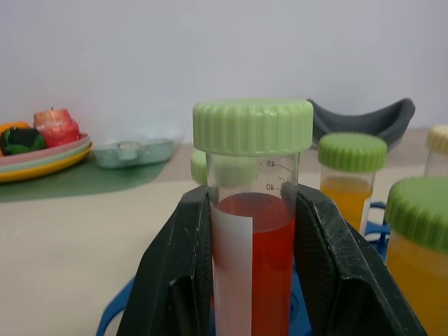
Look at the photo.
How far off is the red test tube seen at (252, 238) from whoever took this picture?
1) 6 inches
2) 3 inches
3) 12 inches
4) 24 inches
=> 2)
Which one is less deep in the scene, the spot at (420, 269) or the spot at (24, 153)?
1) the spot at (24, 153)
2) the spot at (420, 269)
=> 2)
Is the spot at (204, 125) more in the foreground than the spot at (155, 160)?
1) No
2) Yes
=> 2)
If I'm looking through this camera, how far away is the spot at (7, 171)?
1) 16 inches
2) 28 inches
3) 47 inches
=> 1)
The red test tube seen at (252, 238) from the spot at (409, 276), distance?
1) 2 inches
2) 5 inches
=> 1)
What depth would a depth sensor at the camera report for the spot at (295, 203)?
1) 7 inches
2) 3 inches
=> 2)
